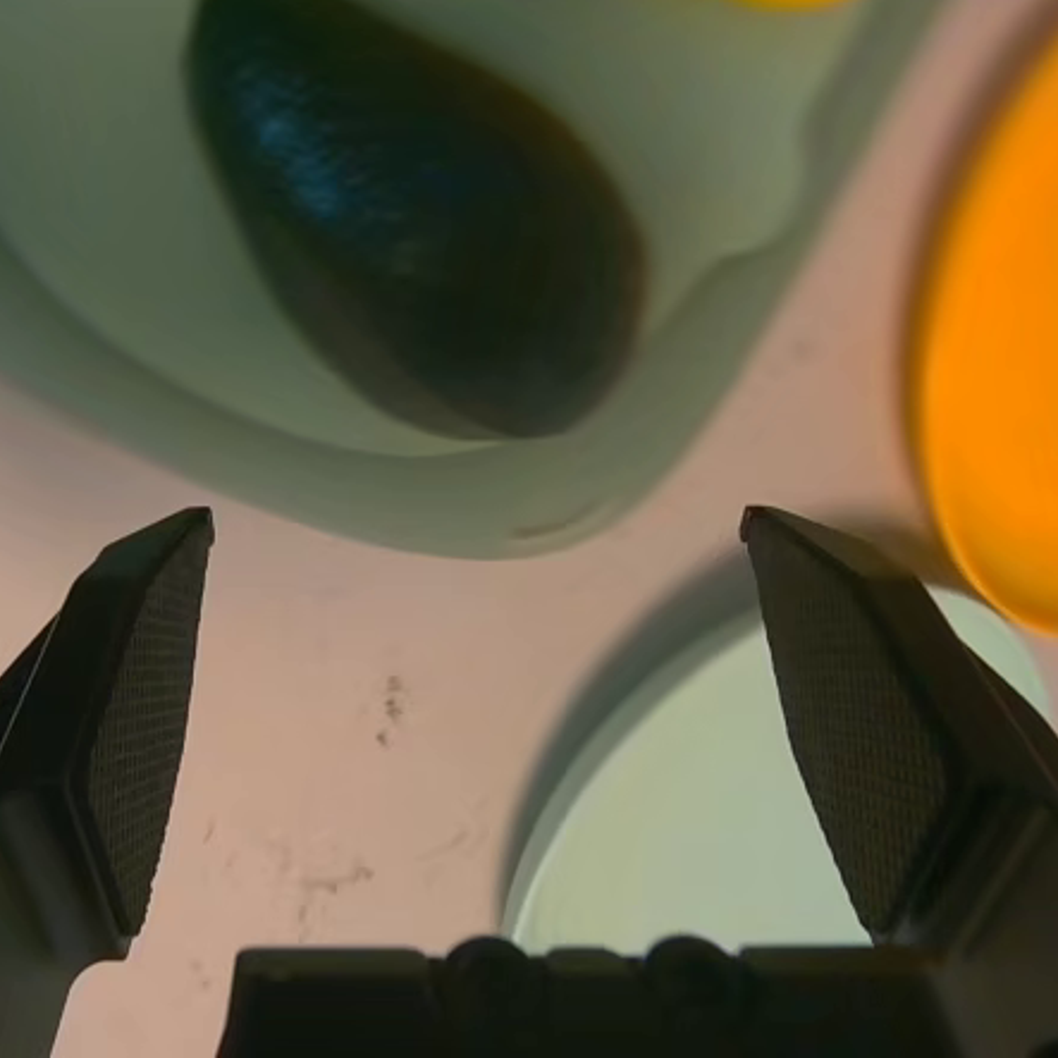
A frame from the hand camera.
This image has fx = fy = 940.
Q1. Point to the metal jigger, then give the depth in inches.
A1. I can't spot any metal jigger.

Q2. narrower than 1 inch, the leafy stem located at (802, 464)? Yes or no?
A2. I don't see a leafy stem.

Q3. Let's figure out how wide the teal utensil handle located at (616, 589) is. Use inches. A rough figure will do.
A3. I can't find the teal utensil handle in this picture.

